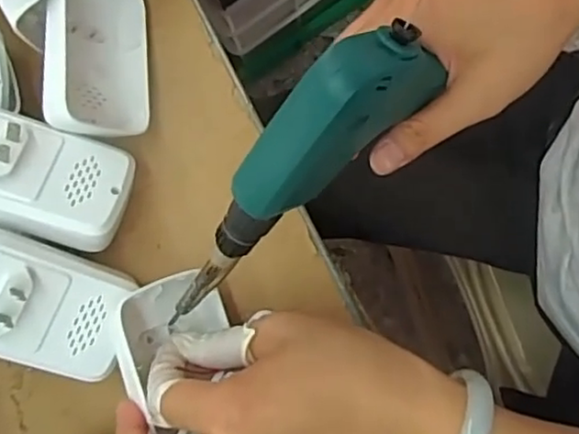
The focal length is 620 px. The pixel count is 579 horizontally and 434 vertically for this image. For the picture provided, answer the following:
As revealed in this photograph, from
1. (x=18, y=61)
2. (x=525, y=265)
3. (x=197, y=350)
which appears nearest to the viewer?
(x=197, y=350)

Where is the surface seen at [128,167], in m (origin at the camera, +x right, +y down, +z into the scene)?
(-0.091, -0.030, 0.359)

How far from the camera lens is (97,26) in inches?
14.85

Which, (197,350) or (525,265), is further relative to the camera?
(525,265)

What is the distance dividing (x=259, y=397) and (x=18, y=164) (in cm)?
17.6

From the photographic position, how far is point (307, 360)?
29.3cm

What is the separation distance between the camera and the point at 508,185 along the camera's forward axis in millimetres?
530

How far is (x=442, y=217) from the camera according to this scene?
0.56 m

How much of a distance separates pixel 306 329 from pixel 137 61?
0.20 metres

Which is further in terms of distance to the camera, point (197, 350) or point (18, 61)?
point (18, 61)

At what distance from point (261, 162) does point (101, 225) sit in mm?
124

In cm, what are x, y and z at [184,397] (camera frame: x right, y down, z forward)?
(-4.5, 7.7, 29.1)

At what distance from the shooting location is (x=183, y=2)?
394 mm

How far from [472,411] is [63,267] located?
0.21m

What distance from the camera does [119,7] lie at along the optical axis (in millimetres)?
381

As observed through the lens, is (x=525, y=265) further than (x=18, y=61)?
Yes

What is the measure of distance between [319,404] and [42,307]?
150 millimetres

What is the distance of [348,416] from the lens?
285 mm

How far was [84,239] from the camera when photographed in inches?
13.69

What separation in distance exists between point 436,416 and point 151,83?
25.1cm

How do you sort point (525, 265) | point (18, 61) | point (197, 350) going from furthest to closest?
point (525, 265)
point (18, 61)
point (197, 350)

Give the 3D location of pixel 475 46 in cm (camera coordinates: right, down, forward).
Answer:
(8.6, -7.9, 27.6)

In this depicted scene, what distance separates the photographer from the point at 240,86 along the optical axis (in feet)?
1.25
